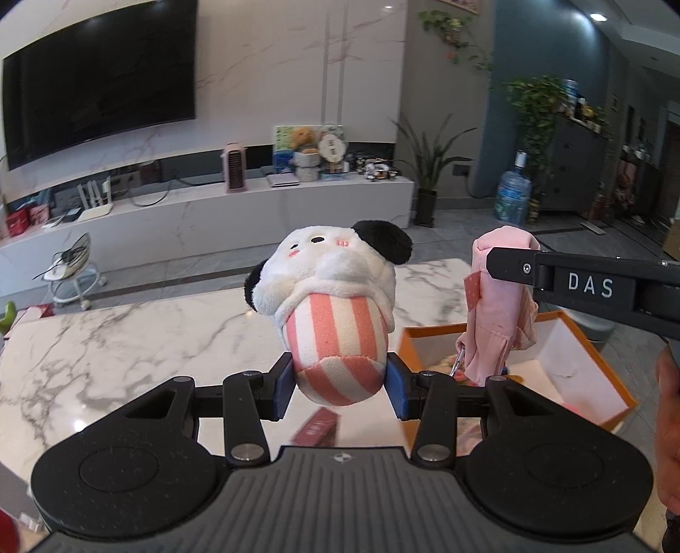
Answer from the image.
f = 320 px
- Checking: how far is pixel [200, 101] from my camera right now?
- 1.36 m
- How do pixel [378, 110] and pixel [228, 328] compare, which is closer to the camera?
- Pixel [228, 328]
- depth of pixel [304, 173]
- 1.66 m
